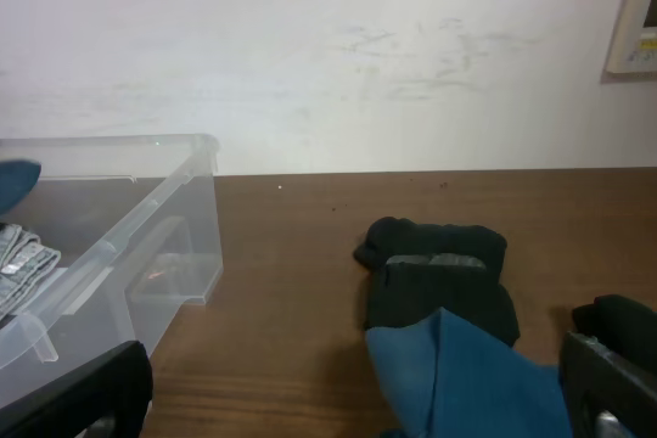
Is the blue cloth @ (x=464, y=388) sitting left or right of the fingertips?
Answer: right
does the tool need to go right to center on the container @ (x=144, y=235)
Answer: no
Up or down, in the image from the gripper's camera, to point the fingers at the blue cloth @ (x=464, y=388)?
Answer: down
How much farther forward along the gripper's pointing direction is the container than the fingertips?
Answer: 15.9 centimetres
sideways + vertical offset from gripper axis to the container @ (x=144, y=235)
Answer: 12.9 centimetres left, 4.8 centimetres down
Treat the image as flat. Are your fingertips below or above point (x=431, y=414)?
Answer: above
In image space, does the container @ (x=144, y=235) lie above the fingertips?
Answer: yes
